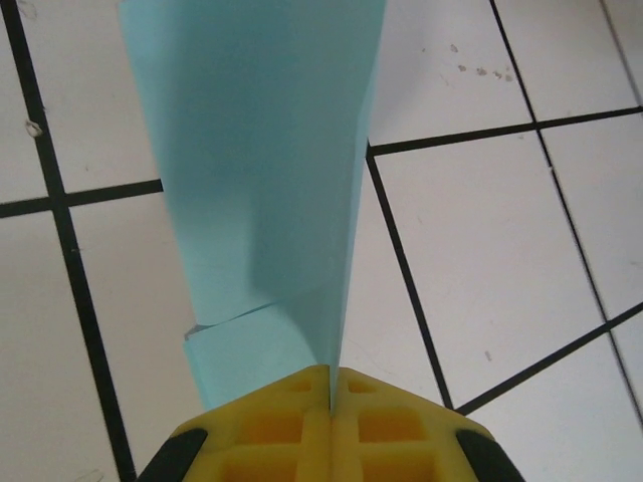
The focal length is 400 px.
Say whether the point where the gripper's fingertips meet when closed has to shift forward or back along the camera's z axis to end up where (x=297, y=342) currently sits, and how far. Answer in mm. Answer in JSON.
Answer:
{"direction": "forward", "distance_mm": 29}

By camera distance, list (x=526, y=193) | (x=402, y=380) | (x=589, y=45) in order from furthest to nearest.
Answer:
(x=589, y=45) → (x=526, y=193) → (x=402, y=380)

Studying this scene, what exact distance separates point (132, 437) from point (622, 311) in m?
0.214

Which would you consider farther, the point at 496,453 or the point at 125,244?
the point at 125,244

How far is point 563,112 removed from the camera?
0.662ft

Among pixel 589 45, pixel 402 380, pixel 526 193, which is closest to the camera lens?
pixel 402 380

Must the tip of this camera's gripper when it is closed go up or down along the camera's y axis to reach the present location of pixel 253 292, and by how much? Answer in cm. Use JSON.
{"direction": "up", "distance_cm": 1.9}

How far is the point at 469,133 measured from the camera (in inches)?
6.75

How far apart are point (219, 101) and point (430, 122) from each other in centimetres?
8.6

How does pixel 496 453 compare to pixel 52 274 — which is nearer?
pixel 496 453

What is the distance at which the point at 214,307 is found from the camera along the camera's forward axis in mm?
114

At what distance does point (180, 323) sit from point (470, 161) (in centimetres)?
13.1

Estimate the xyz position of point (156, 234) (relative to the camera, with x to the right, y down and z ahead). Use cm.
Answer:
(-4.6, -0.3, 11.2)

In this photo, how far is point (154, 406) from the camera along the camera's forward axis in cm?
10.4

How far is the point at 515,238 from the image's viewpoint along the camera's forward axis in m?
0.170

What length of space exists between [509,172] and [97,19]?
0.545ft

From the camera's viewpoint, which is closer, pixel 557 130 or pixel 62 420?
pixel 62 420

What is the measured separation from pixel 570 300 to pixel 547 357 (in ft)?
0.101

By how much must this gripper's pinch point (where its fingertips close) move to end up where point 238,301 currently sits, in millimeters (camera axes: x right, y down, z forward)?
(-25, -17, 23)

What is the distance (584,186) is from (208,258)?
0.612ft

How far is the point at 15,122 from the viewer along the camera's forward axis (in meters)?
0.104

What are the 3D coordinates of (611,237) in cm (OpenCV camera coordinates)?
(14.7, -0.3, 19.8)

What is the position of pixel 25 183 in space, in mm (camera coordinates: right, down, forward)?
(-76, -16, 102)

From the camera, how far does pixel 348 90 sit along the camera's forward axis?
0.149 m

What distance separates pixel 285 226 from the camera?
0.417 feet

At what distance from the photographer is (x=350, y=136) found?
0.478 feet

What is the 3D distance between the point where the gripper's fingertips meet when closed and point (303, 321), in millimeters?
33
